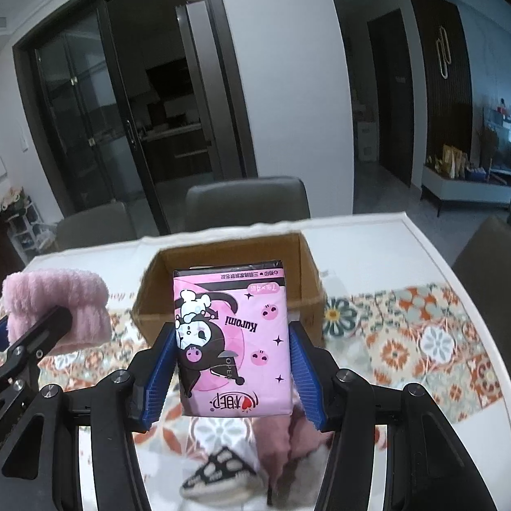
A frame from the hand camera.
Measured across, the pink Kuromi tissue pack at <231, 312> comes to 1.9 in.
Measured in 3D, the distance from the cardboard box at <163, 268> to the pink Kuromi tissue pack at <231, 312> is 12.4 in.
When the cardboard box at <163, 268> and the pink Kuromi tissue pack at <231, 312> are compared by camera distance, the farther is the cardboard box.
